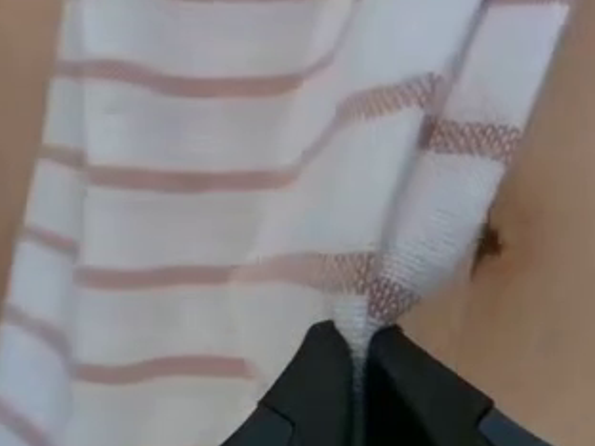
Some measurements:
Of the surface at 20,44 and the surface at 149,147, which is a longer way from the camera?
[a] the surface at 20,44
[b] the surface at 149,147
=> [a] the surface at 20,44
What's the spatial distance between the surface at 586,414 and the surface at 20,44?
[a] 25.6 cm
[b] 14.5 cm
=> [a] 25.6 cm
Compare the surface at 155,103 with the surface at 506,233: which one is closer to the camera?
[a] the surface at 506,233
[b] the surface at 155,103
=> [a] the surface at 506,233
What depth would a depth sensor at the camera report for the surface at 533,326?
[a] 8.9 cm
[b] 18.3 cm
=> [b] 18.3 cm
Can you tell how far the surface at 586,414 is from the camera?
[a] 7.8 cm
[b] 5.2 cm
[c] 11.7 cm
[d] 17.7 cm
=> [d] 17.7 cm
Using depth, how far is the surface at 506,233 from the surface at 533,326?
[a] 5.0 cm
[b] 2.9 cm
[c] 1.6 cm
[d] 0.9 cm
=> [b] 2.9 cm
What's the distance to the surface at 571,115 from the camera position?
[a] 8.2 cm
[b] 18.0 cm
=> [b] 18.0 cm
